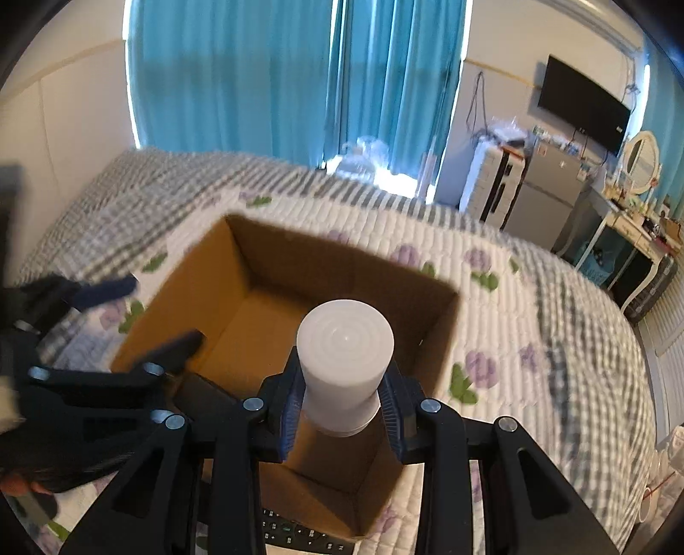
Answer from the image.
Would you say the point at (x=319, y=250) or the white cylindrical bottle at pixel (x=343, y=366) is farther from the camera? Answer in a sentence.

Of the point at (x=319, y=250) and the white cylindrical bottle at pixel (x=343, y=366), the one with the larger depth is the point at (x=319, y=250).

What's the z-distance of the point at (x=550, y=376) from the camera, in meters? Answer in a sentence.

The point at (x=550, y=376) sits 0.221 meters from the camera.

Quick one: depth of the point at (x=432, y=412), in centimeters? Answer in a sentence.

The estimated depth of the point at (x=432, y=412) from the camera is 6.8 centimeters.

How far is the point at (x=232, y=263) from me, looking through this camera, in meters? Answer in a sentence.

The estimated depth of the point at (x=232, y=263) from the camera is 0.256 meters.

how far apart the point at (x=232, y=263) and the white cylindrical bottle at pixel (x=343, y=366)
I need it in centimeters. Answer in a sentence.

Measured point to point, the point at (x=232, y=263) and the white cylindrical bottle at pixel (x=343, y=366) are 20.8 centimeters apart.

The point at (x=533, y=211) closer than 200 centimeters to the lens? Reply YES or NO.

YES

